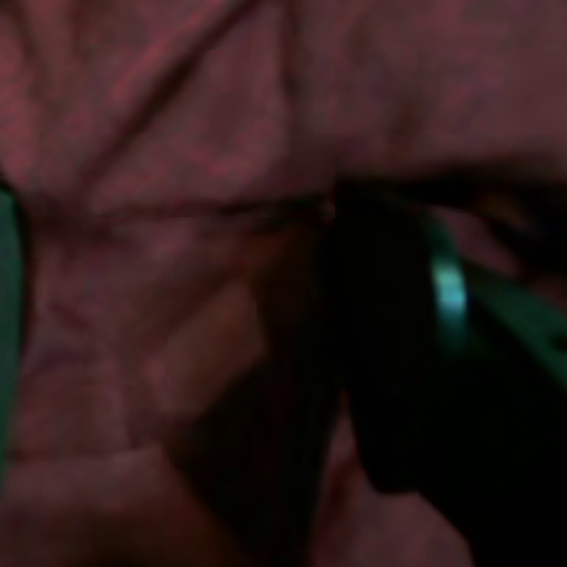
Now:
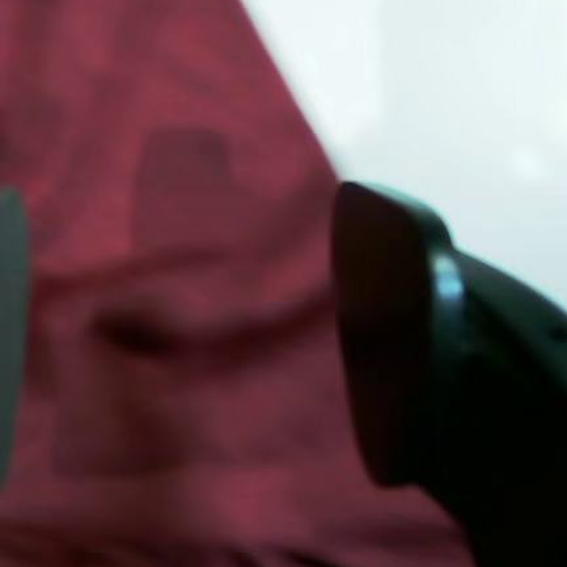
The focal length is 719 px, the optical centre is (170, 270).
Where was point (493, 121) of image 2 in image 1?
out of view
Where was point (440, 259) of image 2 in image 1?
on the gripper
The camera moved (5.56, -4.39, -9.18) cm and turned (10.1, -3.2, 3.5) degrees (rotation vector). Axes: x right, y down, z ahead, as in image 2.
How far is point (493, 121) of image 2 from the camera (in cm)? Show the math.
Match in image 1: out of view, so can't triangulate
Depth by eye ≈ 18.4 cm
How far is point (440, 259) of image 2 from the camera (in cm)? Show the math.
Match in image 1: it moves with the camera, so can't triangulate
Depth by eye ≈ 8.1 cm
